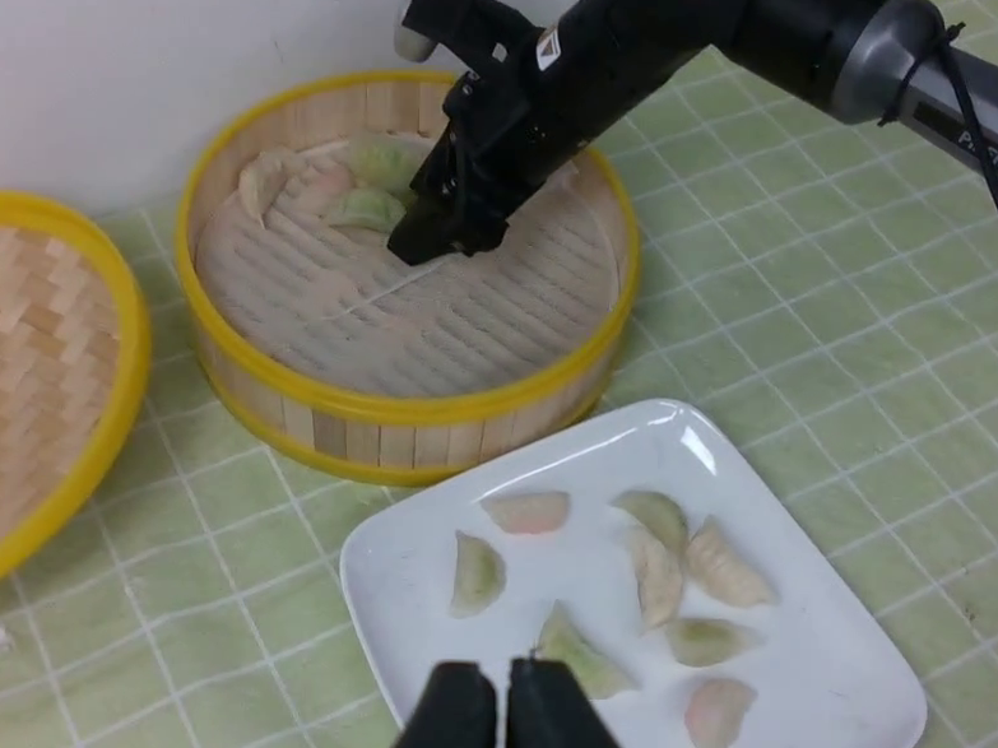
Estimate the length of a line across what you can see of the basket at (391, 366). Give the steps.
Real size ≈ 25.1 cm
Edge pixels: (195, 325), (633, 220)
Size in pixels = sqrt((633 - 195)^2 + (325 - 220)^2) = 450 px
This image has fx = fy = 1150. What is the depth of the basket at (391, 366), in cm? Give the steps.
Distance = focal length * real size / size in pixels = 1150 * 25.1 / 450 = 64.1 cm
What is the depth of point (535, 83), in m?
0.549
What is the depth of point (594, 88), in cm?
53.9
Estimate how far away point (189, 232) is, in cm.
63.4
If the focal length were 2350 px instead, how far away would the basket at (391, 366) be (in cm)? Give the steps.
Distance = focal length * real size / size in pixels = 2350 * 25.1 / 450 = 131.1 cm
